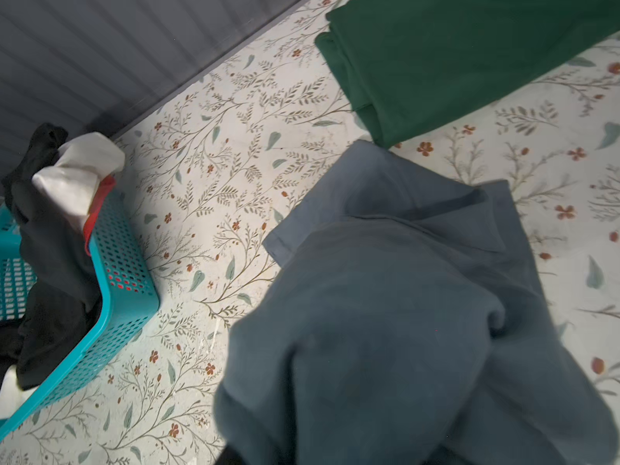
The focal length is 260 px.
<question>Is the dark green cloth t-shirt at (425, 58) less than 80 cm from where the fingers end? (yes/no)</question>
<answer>yes</answer>
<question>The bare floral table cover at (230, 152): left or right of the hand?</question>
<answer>left</answer>
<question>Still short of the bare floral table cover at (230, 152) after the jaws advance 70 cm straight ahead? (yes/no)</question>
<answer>no</answer>
